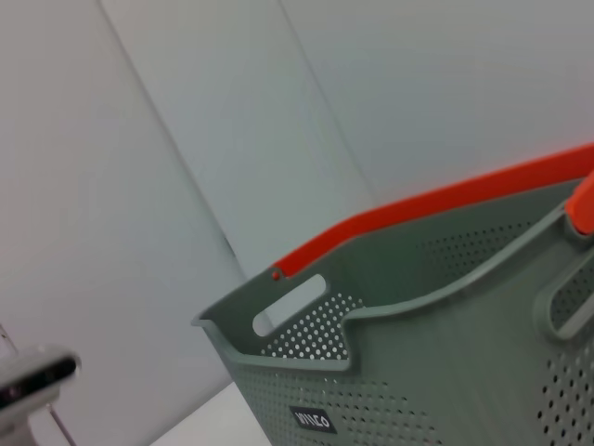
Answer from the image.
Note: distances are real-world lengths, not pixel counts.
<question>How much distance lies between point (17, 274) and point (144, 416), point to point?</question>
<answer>It comes to 30.0 cm.</answer>
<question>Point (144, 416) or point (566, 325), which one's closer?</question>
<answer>Looks like point (566, 325).</answer>
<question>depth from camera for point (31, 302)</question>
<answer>Approximately 86.8 cm.</answer>
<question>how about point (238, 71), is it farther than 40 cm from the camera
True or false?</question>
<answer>true</answer>
